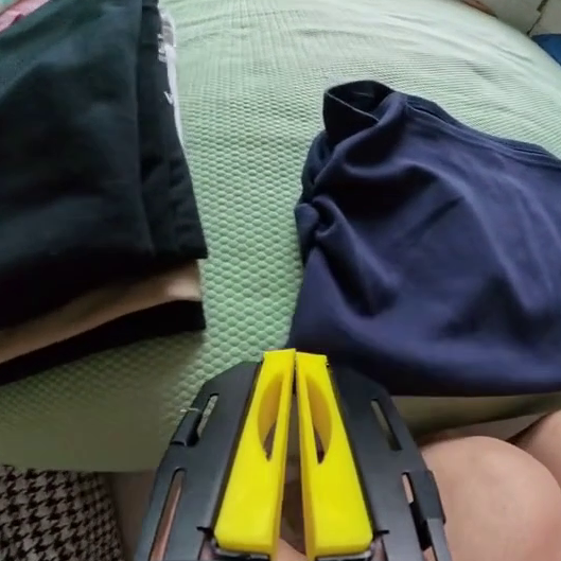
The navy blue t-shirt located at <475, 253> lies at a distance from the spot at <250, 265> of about 22.4 centimetres.
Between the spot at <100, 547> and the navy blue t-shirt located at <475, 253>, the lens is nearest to the navy blue t-shirt located at <475, 253>.
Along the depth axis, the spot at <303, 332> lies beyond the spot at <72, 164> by 8.6 centimetres.
